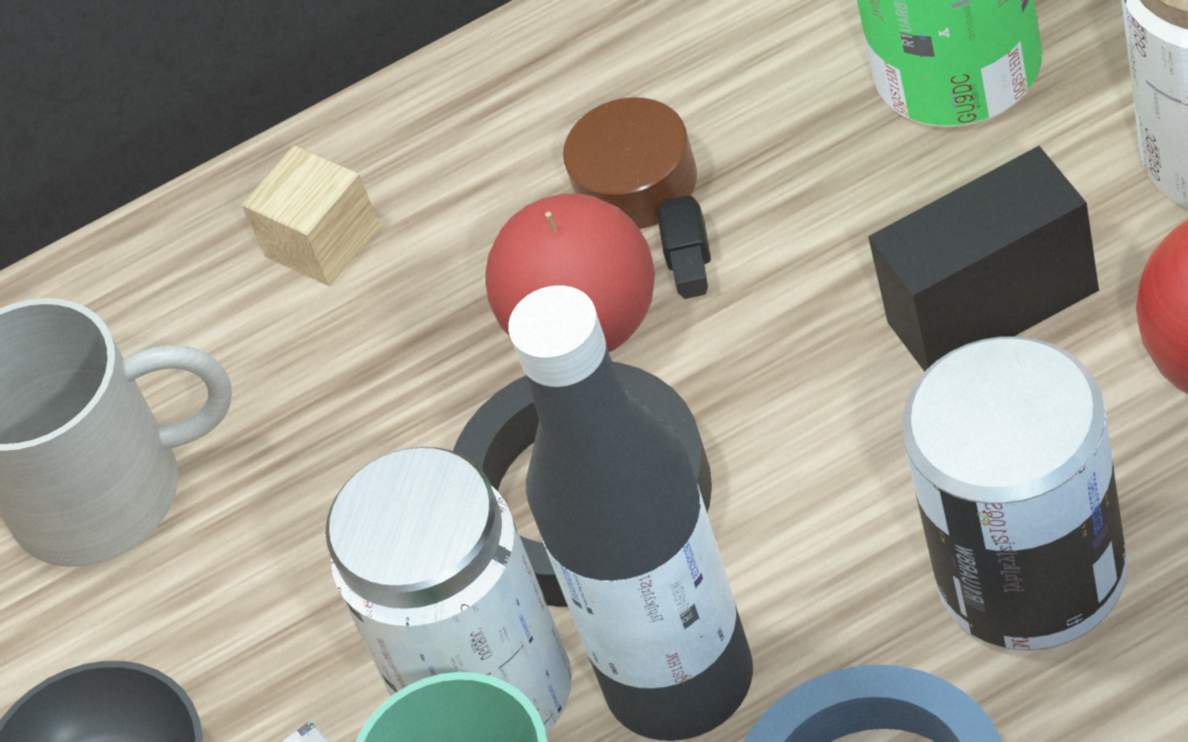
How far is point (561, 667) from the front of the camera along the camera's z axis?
1.31 m

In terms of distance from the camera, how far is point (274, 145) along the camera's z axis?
1.53m

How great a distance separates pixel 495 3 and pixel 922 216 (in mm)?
577

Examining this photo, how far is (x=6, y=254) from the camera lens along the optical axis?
184.4 cm

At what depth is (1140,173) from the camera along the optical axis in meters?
1.42

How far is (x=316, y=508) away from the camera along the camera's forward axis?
1.41m

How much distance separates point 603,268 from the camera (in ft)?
4.53

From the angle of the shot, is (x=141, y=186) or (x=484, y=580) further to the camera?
(x=141, y=186)

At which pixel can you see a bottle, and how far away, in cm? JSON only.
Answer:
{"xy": [626, 531], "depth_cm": 119.6}

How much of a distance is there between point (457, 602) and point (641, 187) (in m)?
0.28

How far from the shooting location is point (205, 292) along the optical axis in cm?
149.1

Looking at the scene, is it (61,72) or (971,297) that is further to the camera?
(61,72)

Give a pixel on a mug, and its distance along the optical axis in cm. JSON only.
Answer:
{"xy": [102, 452], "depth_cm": 137.0}

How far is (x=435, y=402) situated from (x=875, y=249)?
20.3 cm

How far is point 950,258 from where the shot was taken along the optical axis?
4.411 ft

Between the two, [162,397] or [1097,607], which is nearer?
[1097,607]

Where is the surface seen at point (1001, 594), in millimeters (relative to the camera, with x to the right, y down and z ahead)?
(152, 84, 1264)

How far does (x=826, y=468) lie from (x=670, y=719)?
0.14 metres

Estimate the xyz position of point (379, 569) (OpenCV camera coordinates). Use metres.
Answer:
(-0.078, 0.072, 1.224)
